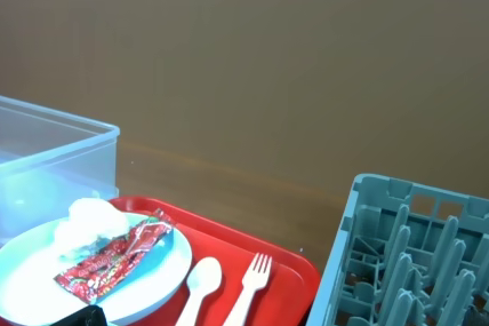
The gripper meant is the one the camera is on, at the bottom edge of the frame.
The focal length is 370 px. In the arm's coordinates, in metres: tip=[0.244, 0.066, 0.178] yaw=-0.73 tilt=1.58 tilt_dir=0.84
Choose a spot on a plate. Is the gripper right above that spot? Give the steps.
Plate: at (37, 276)
Where the gripper would land: below the image
Error right in the image ≈ -0.221 m
Error up in the image ≈ 0.220 m
Image right, in the arm's axes = (cos(yaw), sin(yaw)) = (cos(-0.73), sin(-0.73)) = (0.745, -0.667)
Image up, in the arm's axes = (-sin(yaw), cos(yaw)) = (0.667, 0.745)
Move = error right * image right + error up * image up = -0.221 * (0.745, -0.667) + 0.220 * (0.667, 0.745) = (-0.018, 0.311) m
Target = tip + move = (0.244, 0.066) + (-0.018, 0.311) = (0.226, 0.377) m
Length of the move = sqrt((-0.018)^2 + 0.311^2) = 0.312 m
Lined up (within 0.02 m)? 0.312 >= 0.02, so no
